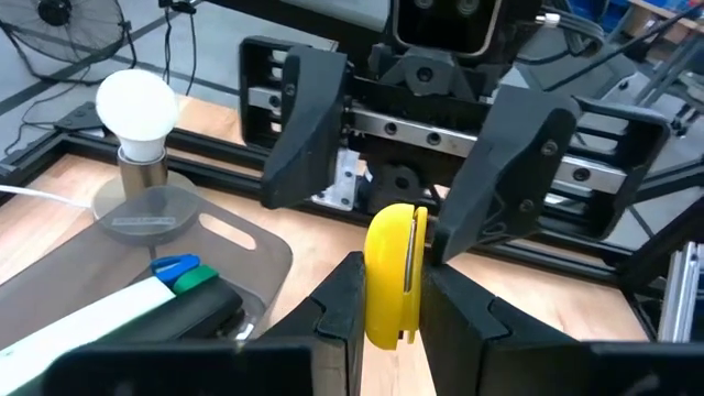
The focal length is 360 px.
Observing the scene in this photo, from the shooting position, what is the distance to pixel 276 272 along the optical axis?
28.1 centimetres

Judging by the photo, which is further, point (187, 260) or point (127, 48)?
point (127, 48)

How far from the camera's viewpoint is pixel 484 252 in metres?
0.454

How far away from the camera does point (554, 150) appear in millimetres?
126

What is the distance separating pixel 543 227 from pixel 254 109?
0.148 m

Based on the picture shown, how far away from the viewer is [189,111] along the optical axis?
509 millimetres

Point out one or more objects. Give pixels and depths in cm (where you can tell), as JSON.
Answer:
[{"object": "small yellow stapler", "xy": [393, 274], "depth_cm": 9.3}, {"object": "clear tray", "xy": [238, 238]}]

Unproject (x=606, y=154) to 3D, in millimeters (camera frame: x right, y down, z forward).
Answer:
(103, -19, 144)

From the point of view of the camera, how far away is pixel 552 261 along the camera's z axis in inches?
18.10

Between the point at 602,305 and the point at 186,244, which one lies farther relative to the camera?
the point at 602,305

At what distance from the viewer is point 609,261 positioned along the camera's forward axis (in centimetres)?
49.5

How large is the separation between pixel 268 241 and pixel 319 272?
97mm

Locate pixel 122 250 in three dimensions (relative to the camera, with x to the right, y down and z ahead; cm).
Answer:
(-21.2, 4.4, 32.2)

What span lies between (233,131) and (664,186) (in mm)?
522

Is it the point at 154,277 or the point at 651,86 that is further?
the point at 651,86

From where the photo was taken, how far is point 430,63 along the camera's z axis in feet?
0.489

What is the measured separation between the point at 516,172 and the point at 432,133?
0.041 meters

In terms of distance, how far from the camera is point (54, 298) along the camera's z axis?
238mm
